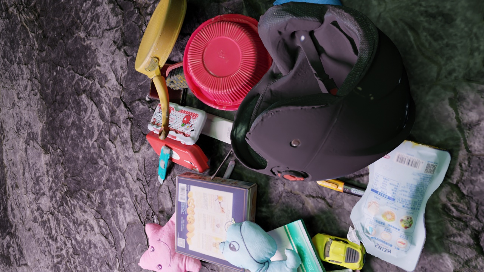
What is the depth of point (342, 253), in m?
0.577
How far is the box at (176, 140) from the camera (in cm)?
80.8
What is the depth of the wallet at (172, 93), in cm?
86.5
